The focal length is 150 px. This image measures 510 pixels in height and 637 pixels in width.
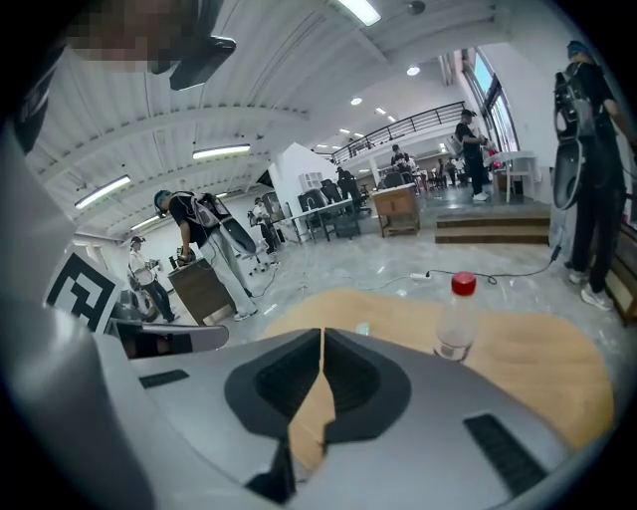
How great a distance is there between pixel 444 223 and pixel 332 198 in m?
2.696

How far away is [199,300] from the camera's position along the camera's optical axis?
48.37 inches

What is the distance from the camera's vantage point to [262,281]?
7.606ft

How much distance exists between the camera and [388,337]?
1.128 feet

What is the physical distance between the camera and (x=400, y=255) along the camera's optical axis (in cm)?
168.9

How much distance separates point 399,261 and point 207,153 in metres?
3.596

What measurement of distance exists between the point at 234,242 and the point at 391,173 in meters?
3.237

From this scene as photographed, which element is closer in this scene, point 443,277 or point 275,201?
point 443,277

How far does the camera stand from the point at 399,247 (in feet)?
6.220

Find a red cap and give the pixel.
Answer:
(463, 284)

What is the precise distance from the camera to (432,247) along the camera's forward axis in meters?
1.581

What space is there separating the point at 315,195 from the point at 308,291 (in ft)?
10.051

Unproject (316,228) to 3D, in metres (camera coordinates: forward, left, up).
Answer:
(4.025, 0.172, 0.749)

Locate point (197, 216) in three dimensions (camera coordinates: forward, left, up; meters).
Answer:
(1.080, 1.098, 0.349)

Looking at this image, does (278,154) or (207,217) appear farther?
(278,154)

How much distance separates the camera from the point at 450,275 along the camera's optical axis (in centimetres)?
105.1

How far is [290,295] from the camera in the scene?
164.8 cm

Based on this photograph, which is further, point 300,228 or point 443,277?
point 300,228
